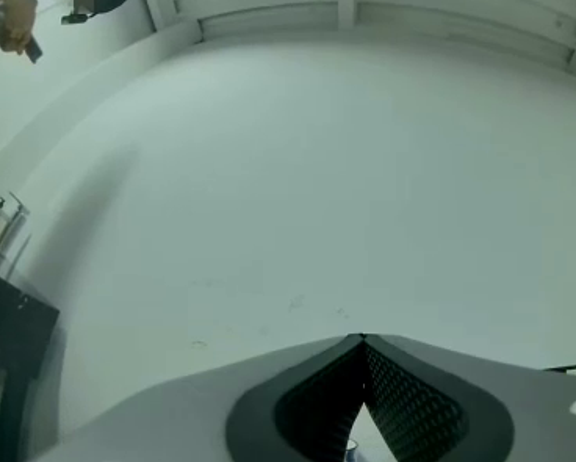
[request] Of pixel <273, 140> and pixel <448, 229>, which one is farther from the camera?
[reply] pixel <273, 140>
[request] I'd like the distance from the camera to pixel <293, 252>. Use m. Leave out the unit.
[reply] 0.393
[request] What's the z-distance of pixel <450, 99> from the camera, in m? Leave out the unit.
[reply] 0.579
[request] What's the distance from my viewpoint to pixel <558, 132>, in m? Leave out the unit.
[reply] 0.403
